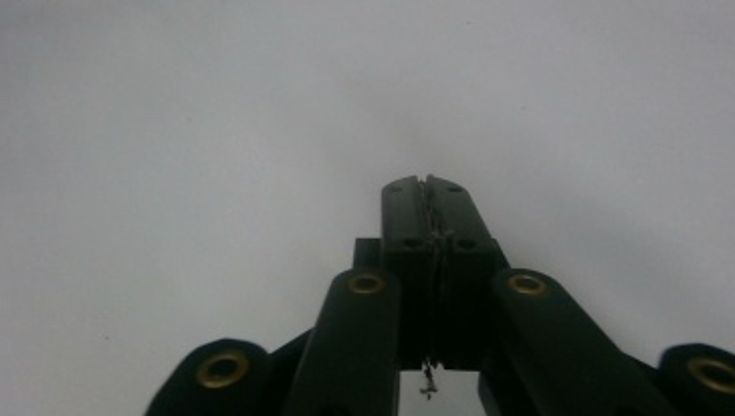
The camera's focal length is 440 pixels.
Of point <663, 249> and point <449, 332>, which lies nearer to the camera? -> Point <449, 332>.
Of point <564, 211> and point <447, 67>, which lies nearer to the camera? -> Point <564, 211>.
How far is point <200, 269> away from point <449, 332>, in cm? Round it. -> 12 centimeters.
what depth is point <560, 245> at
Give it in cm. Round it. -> 16 centimeters.
